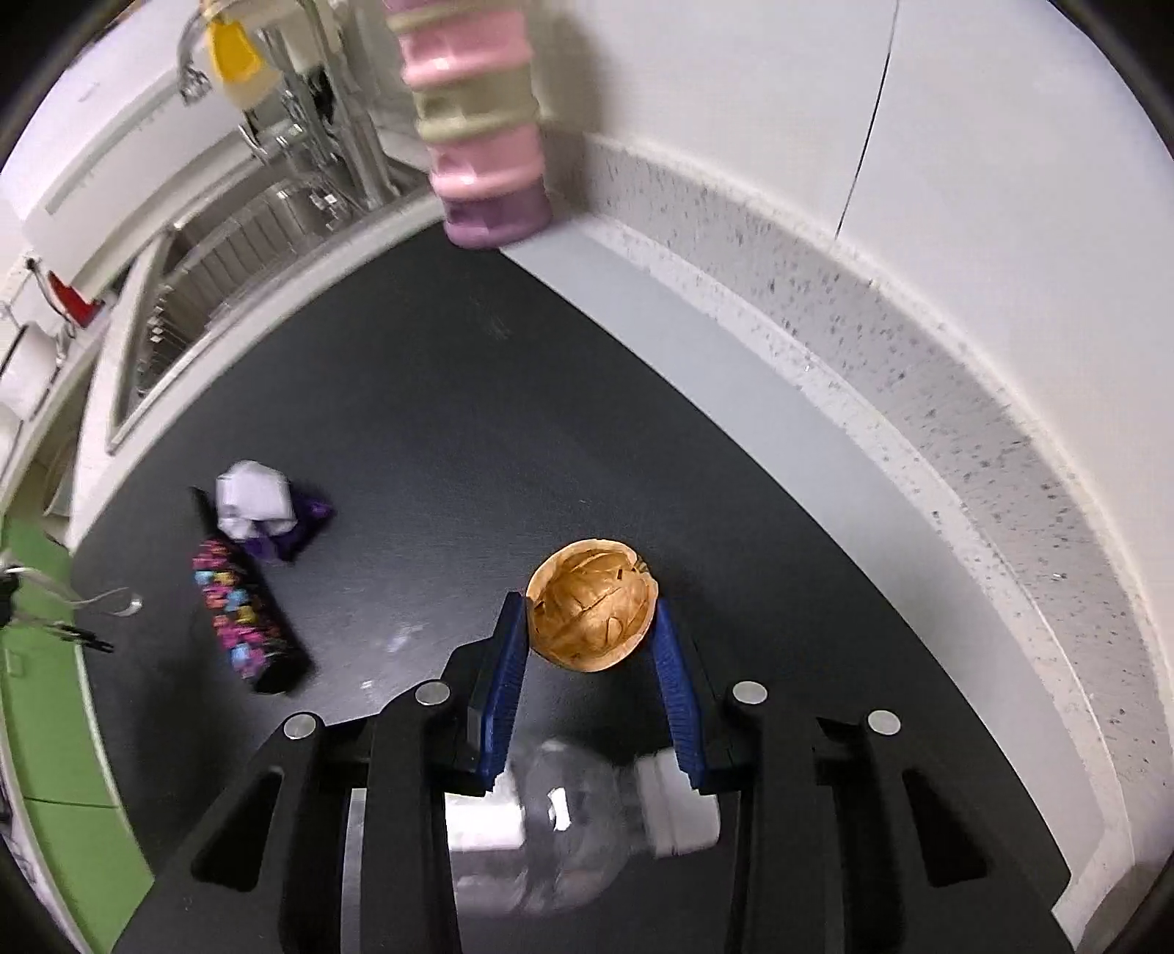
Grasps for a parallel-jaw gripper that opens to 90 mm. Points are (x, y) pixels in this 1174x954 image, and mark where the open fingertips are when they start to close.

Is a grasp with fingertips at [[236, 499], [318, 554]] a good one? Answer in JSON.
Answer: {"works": true}

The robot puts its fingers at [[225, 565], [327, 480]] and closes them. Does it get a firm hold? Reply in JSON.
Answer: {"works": false, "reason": "blocked"}

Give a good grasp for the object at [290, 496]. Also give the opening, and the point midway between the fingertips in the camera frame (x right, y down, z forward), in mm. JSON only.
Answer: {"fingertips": [[274, 604], [285, 443]], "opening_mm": 86, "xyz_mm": [-150, 9, 178]}

